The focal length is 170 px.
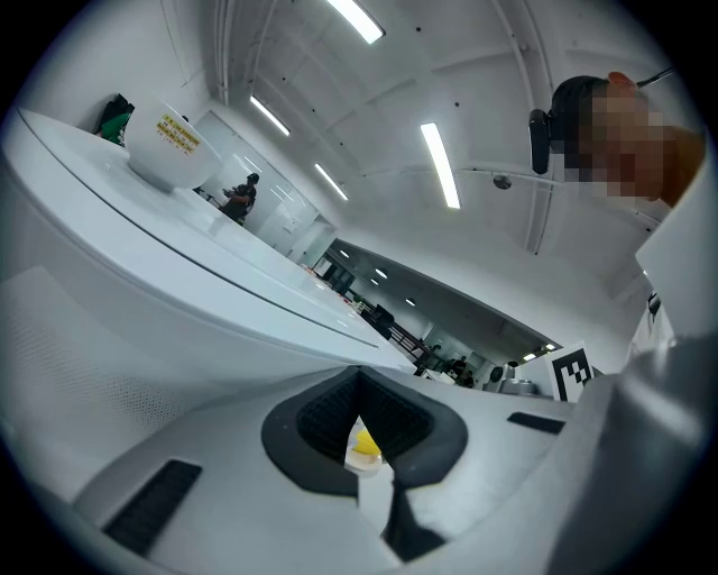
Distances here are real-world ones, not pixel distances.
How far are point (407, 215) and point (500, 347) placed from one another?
4385 mm

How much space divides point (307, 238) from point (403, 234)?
296.7 centimetres

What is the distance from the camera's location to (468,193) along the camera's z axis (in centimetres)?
248.4

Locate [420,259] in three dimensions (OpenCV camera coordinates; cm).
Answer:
(133.2, -51.6, 346.8)

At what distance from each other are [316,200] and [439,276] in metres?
4.127

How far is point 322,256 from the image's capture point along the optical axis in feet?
18.245

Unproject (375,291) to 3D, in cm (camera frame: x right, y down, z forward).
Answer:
(56.7, 23.8, 544.3)

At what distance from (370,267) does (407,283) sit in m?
1.327

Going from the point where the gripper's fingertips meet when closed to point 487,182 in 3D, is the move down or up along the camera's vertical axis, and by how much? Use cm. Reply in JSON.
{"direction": "up", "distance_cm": 165.3}

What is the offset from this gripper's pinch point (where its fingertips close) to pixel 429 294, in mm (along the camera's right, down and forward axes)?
(2031, 253, 4501)

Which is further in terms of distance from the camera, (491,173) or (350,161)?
(350,161)

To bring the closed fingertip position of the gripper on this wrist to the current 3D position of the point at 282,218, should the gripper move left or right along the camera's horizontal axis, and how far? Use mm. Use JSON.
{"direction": "left", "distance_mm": 2202}

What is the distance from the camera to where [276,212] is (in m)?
4.331

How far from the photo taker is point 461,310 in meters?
4.192

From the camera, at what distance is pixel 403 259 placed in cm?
372.9

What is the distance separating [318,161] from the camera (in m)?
4.276

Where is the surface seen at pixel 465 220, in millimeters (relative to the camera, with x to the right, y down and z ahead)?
(2263, -1341, 3101)

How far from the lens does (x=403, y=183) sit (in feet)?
11.286

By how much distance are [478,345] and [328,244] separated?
217.43 inches

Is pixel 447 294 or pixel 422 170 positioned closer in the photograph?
pixel 422 170

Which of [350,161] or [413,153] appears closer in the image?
[413,153]

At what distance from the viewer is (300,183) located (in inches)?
171.17

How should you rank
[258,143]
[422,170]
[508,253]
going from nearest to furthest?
[508,253], [422,170], [258,143]

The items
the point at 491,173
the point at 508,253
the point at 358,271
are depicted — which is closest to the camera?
the point at 491,173

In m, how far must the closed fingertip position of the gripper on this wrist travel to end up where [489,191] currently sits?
3.316

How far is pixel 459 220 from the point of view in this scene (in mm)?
3180

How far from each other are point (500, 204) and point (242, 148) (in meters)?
5.784
